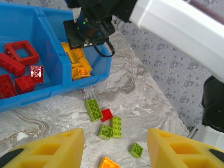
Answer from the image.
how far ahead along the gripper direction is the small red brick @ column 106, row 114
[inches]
10.8
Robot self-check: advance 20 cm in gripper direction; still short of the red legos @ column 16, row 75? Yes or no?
yes
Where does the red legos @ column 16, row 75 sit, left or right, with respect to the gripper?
left
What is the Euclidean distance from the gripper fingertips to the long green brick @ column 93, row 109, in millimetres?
336
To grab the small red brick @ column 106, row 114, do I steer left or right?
left
